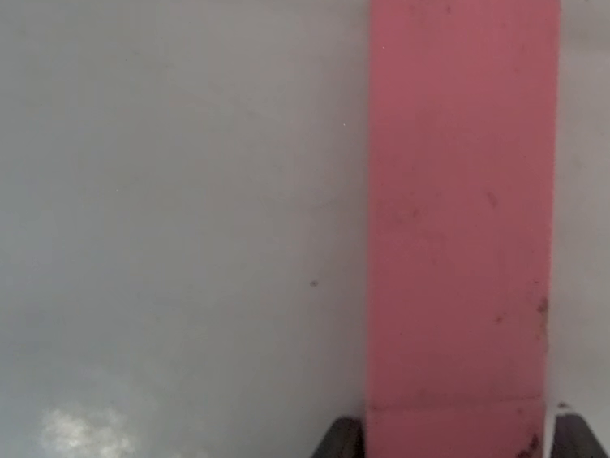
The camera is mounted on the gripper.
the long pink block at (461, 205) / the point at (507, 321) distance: 18 millimeters.
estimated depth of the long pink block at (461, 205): 76 millimeters.
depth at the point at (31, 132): 98 millimeters.
